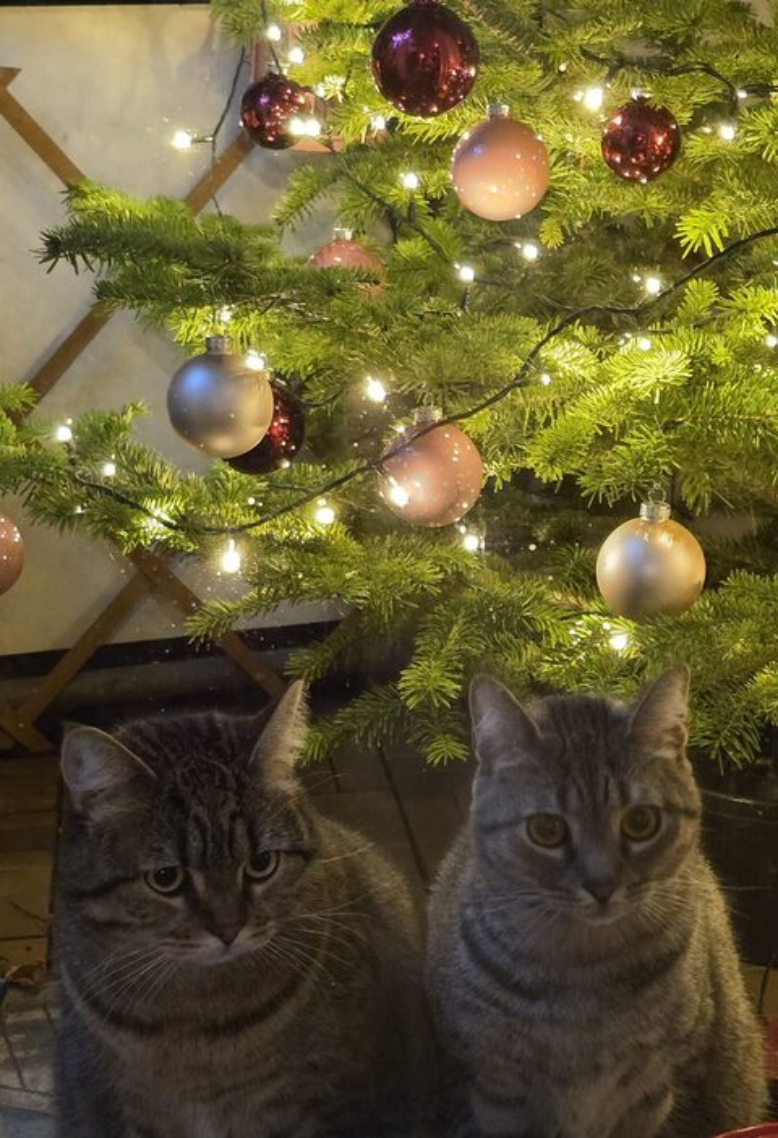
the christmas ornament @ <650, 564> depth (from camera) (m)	1.169
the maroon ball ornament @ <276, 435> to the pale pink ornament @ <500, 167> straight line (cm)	20.4
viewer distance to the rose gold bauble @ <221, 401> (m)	1.176
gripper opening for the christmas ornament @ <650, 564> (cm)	6.0
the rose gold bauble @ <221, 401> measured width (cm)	5.9
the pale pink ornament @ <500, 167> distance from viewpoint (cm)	120.9
